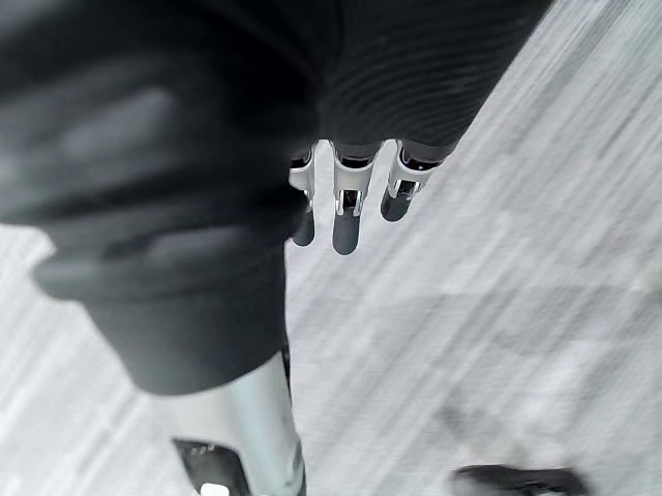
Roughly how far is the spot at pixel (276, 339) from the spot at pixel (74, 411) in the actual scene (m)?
1.035 m
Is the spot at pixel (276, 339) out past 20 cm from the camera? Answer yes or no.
no
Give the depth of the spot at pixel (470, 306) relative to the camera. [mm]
509 mm
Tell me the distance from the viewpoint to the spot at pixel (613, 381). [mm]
432 mm
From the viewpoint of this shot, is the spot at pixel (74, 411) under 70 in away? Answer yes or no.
yes
